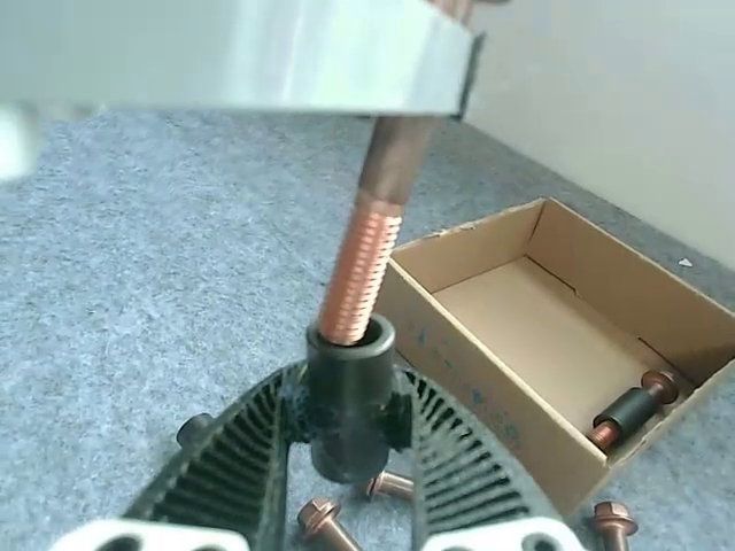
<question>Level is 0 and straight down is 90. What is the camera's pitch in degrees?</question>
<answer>39 deg.</answer>
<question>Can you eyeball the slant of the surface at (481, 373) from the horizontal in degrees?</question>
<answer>90 deg.</answer>
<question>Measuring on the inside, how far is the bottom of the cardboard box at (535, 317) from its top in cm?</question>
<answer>5.0 cm.</answer>
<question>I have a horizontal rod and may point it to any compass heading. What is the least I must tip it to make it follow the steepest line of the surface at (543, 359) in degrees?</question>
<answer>0 deg.</answer>
